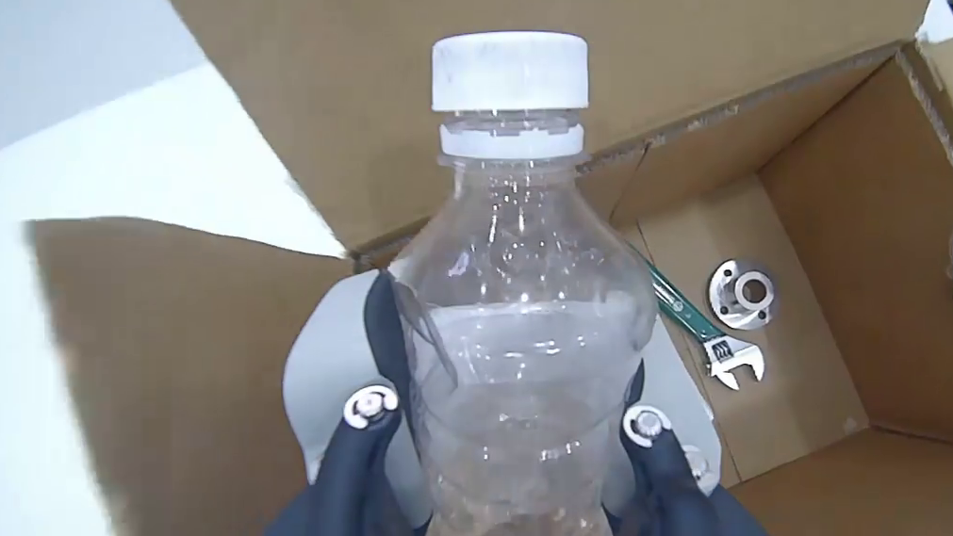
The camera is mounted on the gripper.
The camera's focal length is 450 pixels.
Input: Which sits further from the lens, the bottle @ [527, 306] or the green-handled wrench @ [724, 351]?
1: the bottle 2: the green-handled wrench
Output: 2: the green-handled wrench
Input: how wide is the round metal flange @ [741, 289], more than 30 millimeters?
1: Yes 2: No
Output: 1: Yes
